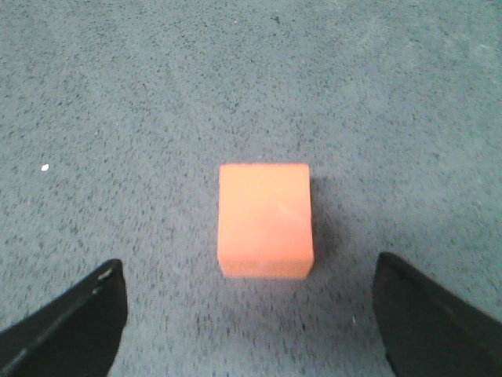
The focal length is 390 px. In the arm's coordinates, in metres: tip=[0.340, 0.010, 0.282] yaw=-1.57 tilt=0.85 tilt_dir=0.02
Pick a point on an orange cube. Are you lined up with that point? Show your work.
Orange cube: at (264, 219)
Where the gripper would land if it went straight down: (265, 342)
Error right in the image ≈ 0.003 m
Error up in the image ≈ 0.065 m
Image right, in the arm's axes = (cos(yaw), sin(yaw)) = (cos(-1.57), sin(-1.57)) = (0.001, -1.000)
Image up, in the arm's axes = (-sin(yaw), cos(yaw)) = (1.000, 0.001)
Move = error right × image right + error up × image up = 0.003 × (0.001, -1.000) + 0.065 × (1.000, 0.001) = (0.065, -0.003) m
Target = tip + move = (0.340, 0.010) + (0.065, -0.003) = (0.405, 0.007) m
Length of the move = √(0.065² + (-0.003)²) = 0.065 m
Lined up (within 0.02 m)? 0.065 ≥ 0.02, so no
